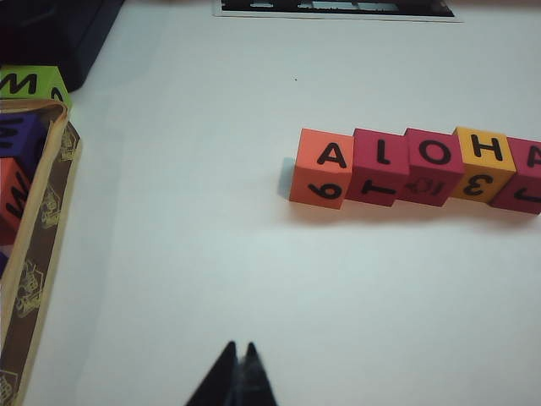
Does the box @ x=34, y=255 lie farther from the camera than the green block @ x=30, y=83? No
Compare pixel x=144, y=293 with pixel x=14, y=34: which one is closer to the camera? pixel x=144, y=293
Distance between the box @ x=34, y=255 and the green block @ x=30, y=83 please
In cm, please. Leave out the unit. 18.3
Pixel x=362, y=24 — depth? In cm, please. Leave out the unit. 58.8
In this image, which is closer: pixel x=128, y=255 or pixel x=315, y=43? pixel x=128, y=255
Calculate the distance from pixel x=362, y=24 to pixel x=403, y=275. In cm, please. Leave out the unit. 42.2
Report the depth value at pixel x=467, y=14. In cm, please. Leave out the unit. 63.1
Need depth of pixel x=403, y=275 from the camera. In cm, please. Leave out the unit. 33.4
